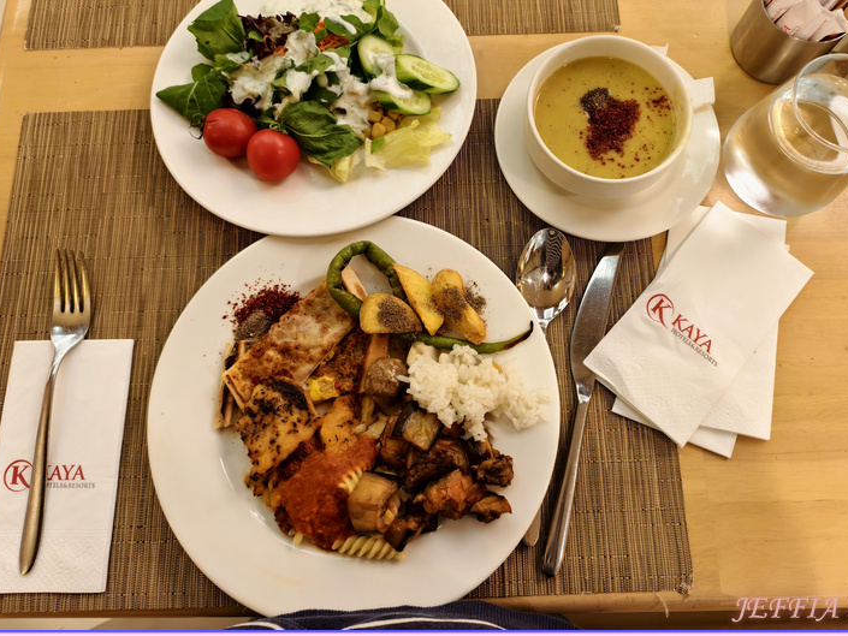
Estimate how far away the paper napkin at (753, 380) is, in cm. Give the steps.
Opposite edges: (768, 217), (695, 445)
Actual span ≈ 16.7 cm
Apparent span = sqrt((768 - 695)^2 + (445 - 217)^2) = 239 px
Focal length ≈ 650 px
Distance = focal length * actual span / apparent span = 650 * 16.7 / 239 = 45.4 cm
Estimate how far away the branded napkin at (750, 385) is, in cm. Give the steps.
Opposite edges: (768, 217), (697, 446)
Actual span ≈ 16.7 cm
Apparent span = sqrt((768 - 697)^2 + (446 - 217)^2) = 240 px
Distance = focal length * actual span / apparent span = 650 * 16.7 / 240 = 45.2 cm
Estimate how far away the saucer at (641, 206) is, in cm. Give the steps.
Opposite edges: (493, 141), (720, 141)
Actual span ≈ 17.0 cm
Apparent span = 720 - 493 = 227 px
Distance = focal length * actual span / apparent span = 650 * 17.0 / 227 = 48.7 cm
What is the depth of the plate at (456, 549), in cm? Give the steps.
Opposite edges: (146, 415), (561, 415)
Actual span ≈ 27.4 cm
Apparent span = 561 - 146 = 415 px
Distance = focal length * actual span / apparent span = 650 * 27.4 / 415 = 42.9 cm
